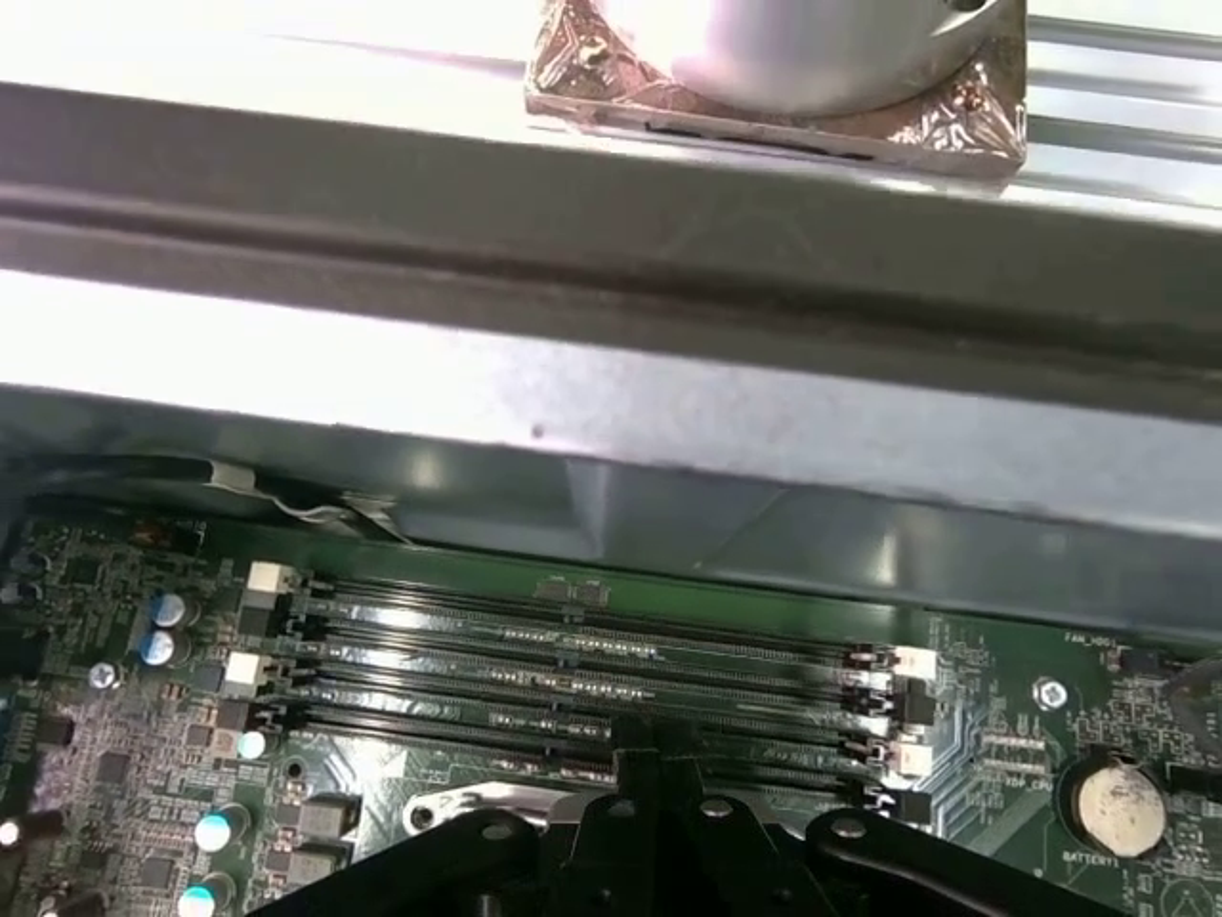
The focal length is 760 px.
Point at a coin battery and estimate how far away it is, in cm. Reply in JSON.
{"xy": [1112, 805], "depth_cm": 17.4}
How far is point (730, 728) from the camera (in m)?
0.181
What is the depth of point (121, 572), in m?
0.190
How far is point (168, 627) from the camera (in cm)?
18.1
